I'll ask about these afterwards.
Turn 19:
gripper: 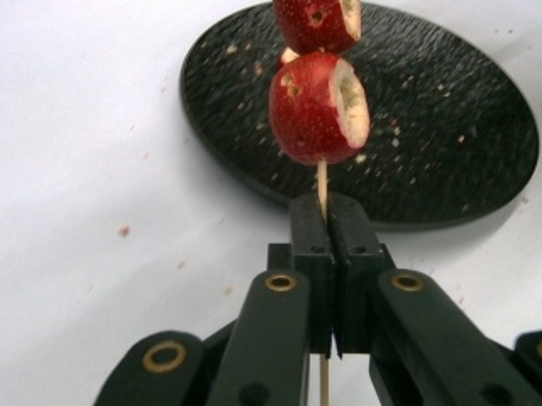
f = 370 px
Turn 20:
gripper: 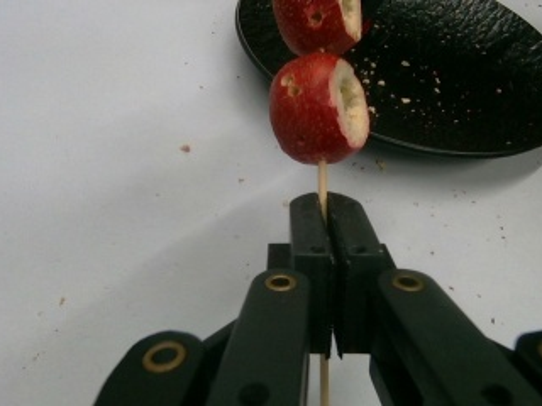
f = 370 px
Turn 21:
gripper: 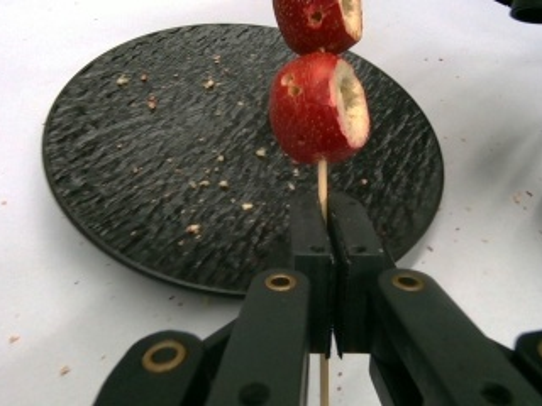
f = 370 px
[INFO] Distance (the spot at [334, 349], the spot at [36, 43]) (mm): 278
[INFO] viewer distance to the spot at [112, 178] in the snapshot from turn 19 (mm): 190
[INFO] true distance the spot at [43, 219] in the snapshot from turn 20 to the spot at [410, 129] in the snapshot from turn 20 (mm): 170
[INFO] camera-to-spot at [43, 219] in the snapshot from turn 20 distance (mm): 150
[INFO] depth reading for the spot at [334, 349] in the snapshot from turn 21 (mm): 148
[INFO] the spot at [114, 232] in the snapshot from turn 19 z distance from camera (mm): 171
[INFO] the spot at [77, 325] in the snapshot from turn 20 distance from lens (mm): 128
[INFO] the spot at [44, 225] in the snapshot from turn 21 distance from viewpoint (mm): 173
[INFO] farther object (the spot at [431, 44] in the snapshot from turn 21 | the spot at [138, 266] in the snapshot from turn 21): spot at [431, 44] in the snapshot from turn 21
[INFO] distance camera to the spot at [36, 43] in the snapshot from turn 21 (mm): 260
